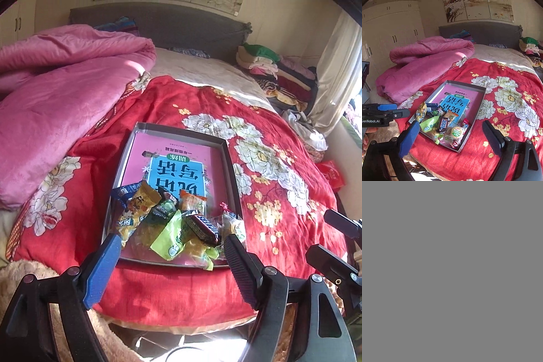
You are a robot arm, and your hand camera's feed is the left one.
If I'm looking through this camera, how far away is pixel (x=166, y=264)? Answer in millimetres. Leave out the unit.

215

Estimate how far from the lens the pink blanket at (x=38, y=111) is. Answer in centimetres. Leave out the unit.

25.2

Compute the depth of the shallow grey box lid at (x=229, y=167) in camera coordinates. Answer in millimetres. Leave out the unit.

375

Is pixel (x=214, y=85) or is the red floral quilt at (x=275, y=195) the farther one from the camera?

pixel (x=214, y=85)

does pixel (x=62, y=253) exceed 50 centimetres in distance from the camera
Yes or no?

No

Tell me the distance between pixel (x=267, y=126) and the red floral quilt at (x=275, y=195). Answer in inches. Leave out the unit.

15.5

